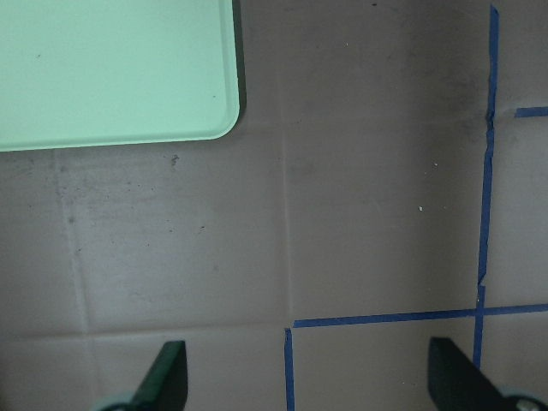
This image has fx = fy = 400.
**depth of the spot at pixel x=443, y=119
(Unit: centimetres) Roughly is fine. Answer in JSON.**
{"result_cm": 44}

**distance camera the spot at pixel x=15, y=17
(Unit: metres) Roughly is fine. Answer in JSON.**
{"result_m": 0.40}

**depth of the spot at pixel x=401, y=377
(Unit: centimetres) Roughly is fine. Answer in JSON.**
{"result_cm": 51}

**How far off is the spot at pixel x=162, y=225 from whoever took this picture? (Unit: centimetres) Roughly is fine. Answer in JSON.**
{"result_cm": 45}

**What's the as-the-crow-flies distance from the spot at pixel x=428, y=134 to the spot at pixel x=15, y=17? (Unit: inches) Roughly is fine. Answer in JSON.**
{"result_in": 18}

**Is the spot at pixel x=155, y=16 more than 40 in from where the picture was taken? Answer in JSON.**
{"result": false}

